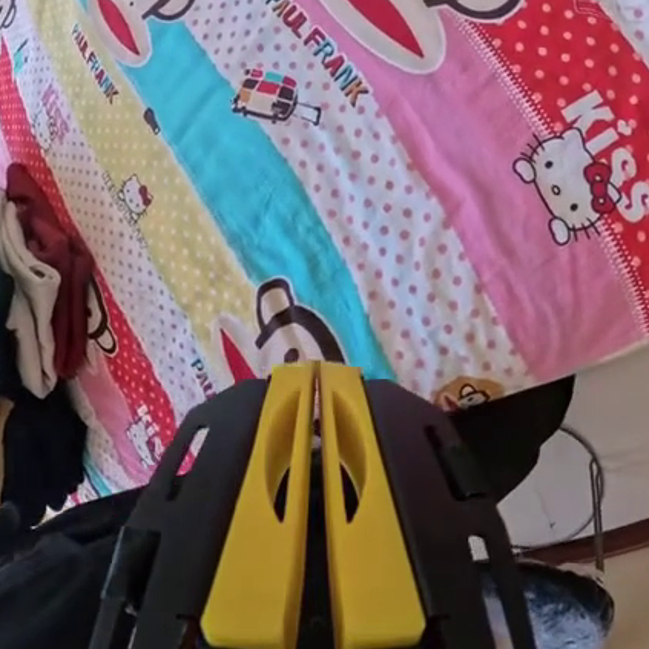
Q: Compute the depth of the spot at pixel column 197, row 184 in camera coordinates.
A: 613 millimetres
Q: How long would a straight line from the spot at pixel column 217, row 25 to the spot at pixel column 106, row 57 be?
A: 253 millimetres
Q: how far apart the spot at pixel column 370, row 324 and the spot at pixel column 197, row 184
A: 334 millimetres
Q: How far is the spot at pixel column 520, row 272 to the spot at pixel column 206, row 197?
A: 440 millimetres
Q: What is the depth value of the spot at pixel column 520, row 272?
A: 433 millimetres
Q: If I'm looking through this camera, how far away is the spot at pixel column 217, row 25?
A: 547 millimetres
